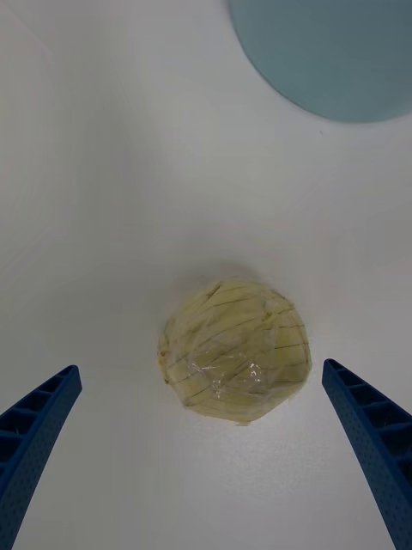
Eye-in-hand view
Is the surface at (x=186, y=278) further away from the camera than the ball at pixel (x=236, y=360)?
yes
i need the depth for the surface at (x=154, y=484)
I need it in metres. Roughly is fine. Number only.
0.19
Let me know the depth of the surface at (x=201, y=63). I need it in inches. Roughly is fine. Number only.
8
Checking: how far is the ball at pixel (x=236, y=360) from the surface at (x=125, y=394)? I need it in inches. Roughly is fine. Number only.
4
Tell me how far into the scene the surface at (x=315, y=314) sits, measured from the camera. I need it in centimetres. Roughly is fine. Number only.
19
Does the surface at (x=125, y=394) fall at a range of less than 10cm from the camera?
no
